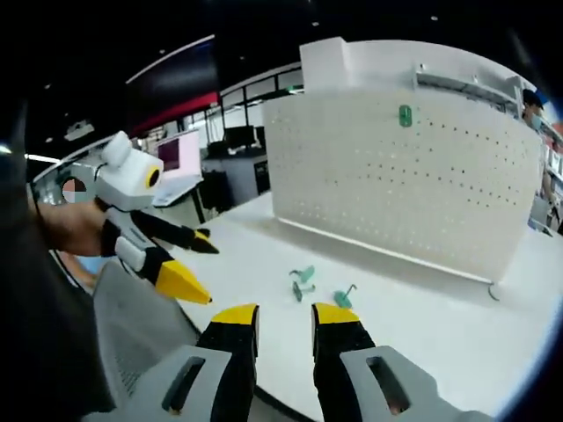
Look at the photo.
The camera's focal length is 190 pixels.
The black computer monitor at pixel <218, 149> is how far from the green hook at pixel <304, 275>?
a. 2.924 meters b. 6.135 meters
a.
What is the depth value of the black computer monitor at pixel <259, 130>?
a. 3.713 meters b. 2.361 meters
a.
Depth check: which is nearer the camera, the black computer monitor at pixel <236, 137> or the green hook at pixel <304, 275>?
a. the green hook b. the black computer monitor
a.
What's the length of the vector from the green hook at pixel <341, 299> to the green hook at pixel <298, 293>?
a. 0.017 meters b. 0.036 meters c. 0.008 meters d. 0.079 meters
d.
